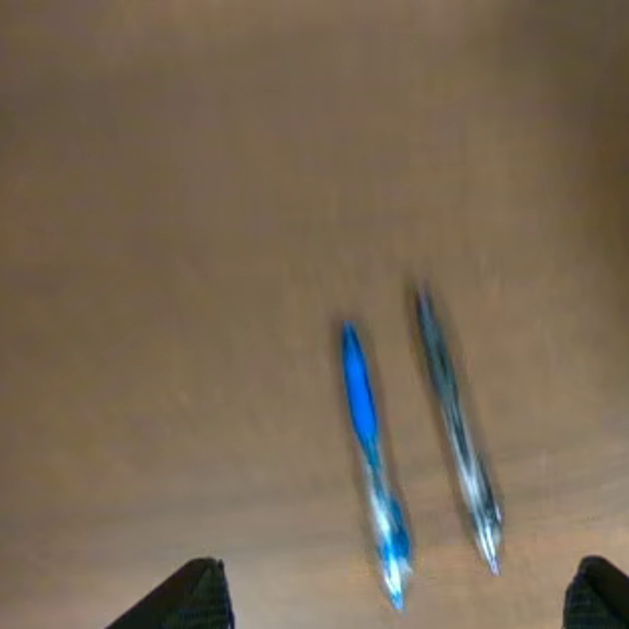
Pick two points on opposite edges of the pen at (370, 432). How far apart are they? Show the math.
Actual span ≈ 14.5 cm
Edge pixels: (349, 322), (404, 599)
Apparent span = √((404 − 349)² + (599 − 322)²) = 282 px
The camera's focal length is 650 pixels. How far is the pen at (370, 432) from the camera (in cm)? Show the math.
Depth = focal length × actual span / apparent span = 650 × 14.5 / 282 = 33.4 cm
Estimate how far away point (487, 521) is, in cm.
32.9
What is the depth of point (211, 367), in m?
0.340
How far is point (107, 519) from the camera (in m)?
0.348
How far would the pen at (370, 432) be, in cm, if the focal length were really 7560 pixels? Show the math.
Depth = focal length × actual span / apparent span = 7560 × 14.5 / 282 = 388.7 cm
